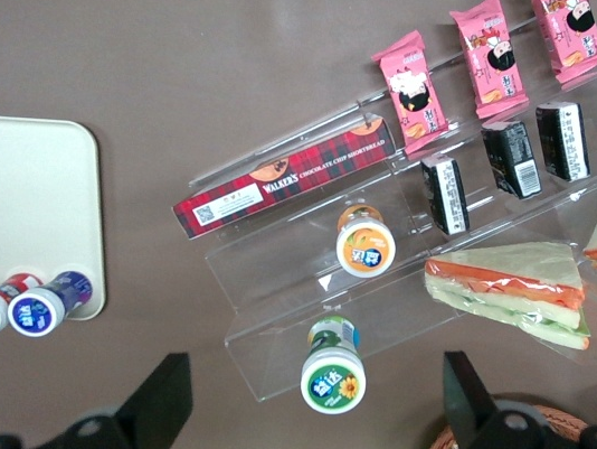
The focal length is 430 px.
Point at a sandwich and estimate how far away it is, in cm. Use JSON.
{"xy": [526, 286], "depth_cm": 34.9}
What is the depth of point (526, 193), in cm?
41.8
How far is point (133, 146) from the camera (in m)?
0.540
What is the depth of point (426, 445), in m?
0.638
